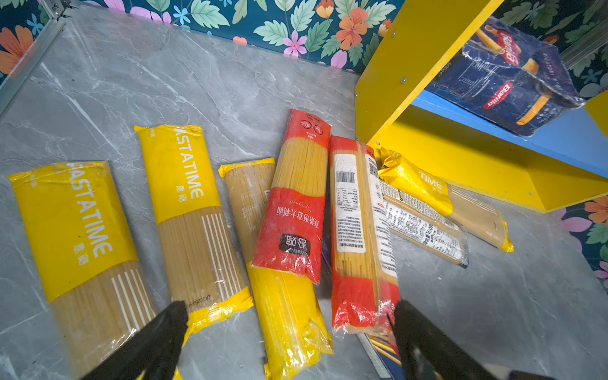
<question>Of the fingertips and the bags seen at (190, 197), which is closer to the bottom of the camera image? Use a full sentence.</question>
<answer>The fingertips are closer to the bottom edge than the bags seen at (190, 197).</answer>
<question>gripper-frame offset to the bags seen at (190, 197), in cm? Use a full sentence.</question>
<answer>Move the gripper 12.7 cm left, 4.1 cm down and 18.3 cm forward.</answer>
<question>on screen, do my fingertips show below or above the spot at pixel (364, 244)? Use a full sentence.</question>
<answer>The fingertips appear below the spot at pixel (364, 244) in the photo.</answer>
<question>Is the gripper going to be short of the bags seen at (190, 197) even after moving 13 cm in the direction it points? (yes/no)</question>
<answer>Yes.</answer>
